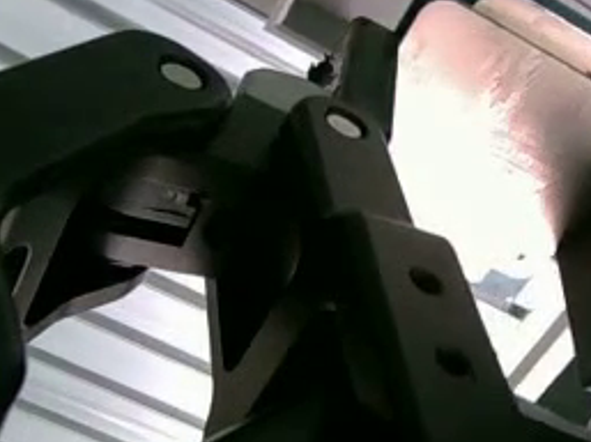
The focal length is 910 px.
- depth from camera for the point at (x=562, y=224)
Measure in m. Answer in JSON.
- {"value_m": 0.154}
- depth from camera for the point at (x=582, y=286)
Measure in m. Answer in JSON.
- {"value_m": 0.146}
- depth from camera for the point at (x=571, y=164)
Measure in m. Answer in JSON.
- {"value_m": 0.148}
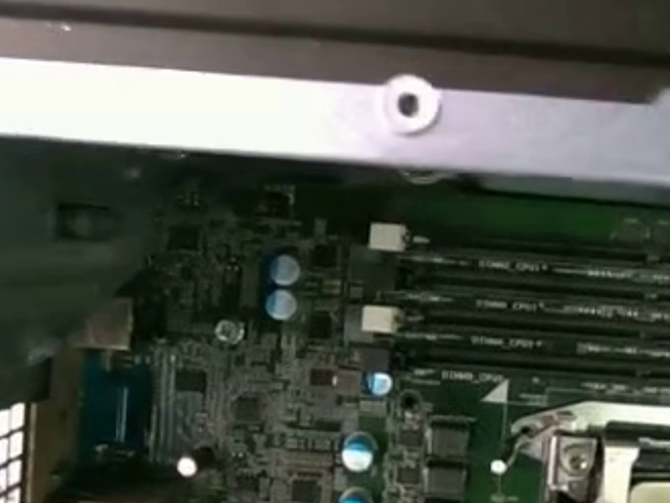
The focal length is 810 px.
- depth from camera for the point at (x=206, y=198)
Measure in m. Answer in JSON.
- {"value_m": 0.221}
- depth from camera for the point at (x=489, y=392)
Measure in m. Answer in JSON.
- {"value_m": 0.213}
- depth from camera for the point at (x=589, y=320)
Measure in m. Answer in JSON.
- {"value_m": 0.208}
